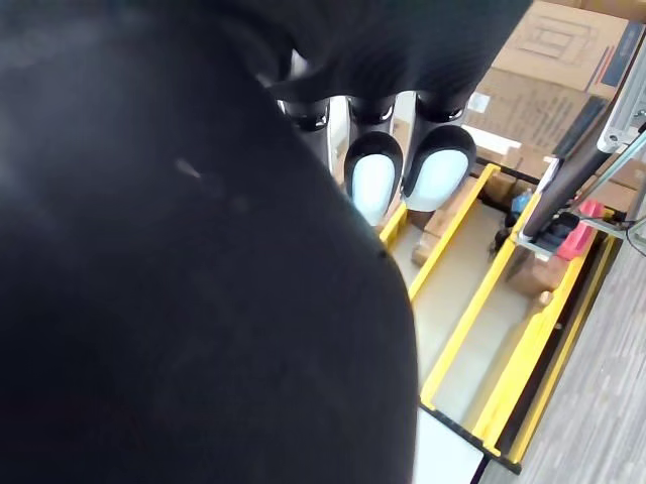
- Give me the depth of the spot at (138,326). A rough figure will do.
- 47 millimeters
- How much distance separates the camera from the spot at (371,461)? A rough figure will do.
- 63 millimeters
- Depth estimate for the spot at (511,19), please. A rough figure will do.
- 60 millimeters
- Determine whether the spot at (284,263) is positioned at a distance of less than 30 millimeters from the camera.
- No
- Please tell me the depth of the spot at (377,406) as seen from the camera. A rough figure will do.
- 65 millimeters
